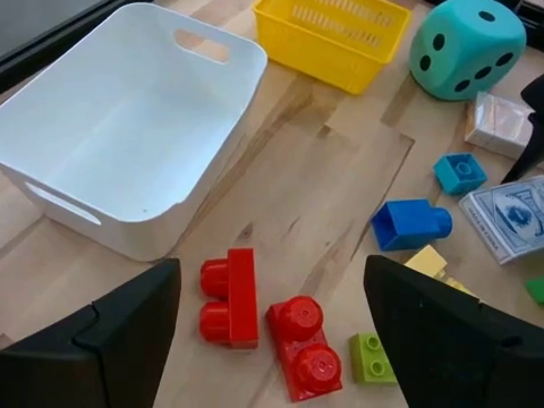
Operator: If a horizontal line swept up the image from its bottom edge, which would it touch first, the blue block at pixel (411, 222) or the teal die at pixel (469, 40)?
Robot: The blue block
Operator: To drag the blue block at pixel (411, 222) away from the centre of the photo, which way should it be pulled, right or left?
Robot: Right
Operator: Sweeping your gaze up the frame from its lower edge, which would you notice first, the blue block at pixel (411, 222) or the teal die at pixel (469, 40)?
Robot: The blue block
